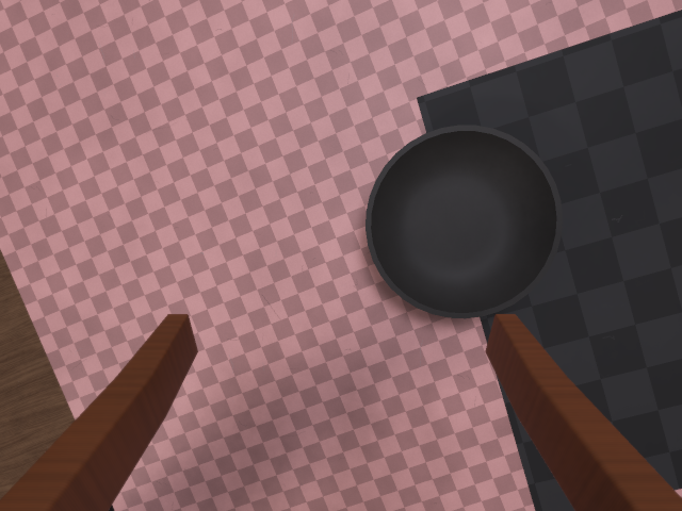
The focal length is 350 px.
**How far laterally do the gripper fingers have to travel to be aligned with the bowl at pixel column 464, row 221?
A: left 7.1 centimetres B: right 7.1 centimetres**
B

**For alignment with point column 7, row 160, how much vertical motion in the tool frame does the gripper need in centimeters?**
Up 0.5 centimetres.

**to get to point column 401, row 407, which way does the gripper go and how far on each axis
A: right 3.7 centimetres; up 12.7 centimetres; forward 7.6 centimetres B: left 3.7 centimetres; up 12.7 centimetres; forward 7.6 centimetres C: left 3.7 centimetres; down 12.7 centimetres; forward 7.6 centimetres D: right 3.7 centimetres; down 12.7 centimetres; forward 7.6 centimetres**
D

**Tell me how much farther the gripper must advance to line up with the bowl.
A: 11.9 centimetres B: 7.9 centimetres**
A

